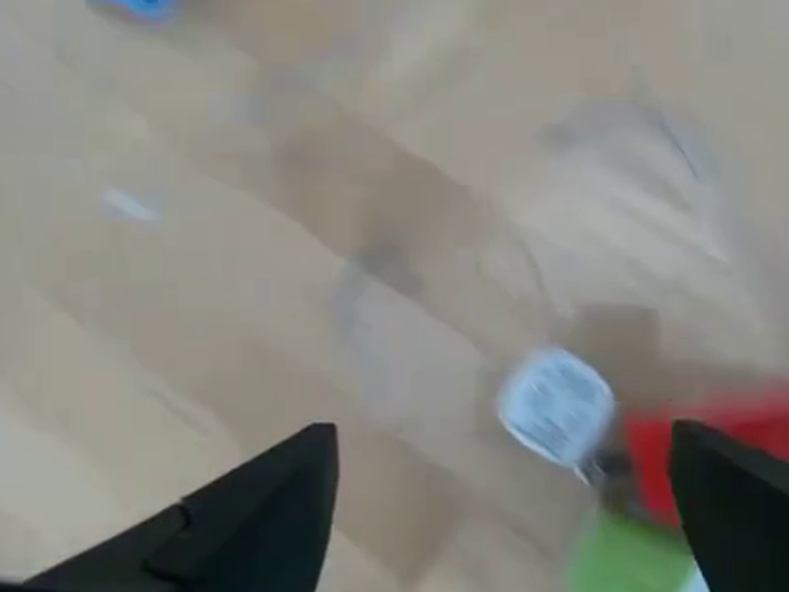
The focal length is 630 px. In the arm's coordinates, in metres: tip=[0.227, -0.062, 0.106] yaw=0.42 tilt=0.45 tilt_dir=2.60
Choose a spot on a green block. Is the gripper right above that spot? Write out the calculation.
Green block: at (629, 571)
Going straight down, the gripper lands at: (561, 407)
Offset right in the image: about 0.020 m
Offset up in the image: about -0.048 m
Image right, in the arm's axes = (cos(yaw), sin(yaw)) = (cos(0.42), sin(0.42)) = (0.913, 0.408)
Image up, in the arm's axes = (-sin(yaw), cos(yaw)) = (-0.408, 0.913)
Move = offset right * image right + offset up * image up = 0.020 * (0.913, 0.408) + (-0.048) * (-0.408, 0.913) = (0.038, -0.036) m
New position = tip + move = (0.227, -0.062) + (0.038, -0.036) = (0.265, -0.098) m
Distance to move = sqrt(0.038^2 + (-0.036)^2) = 0.052 m
Lined up (within 0.02 m)? 0.052 >= 0.02, so no
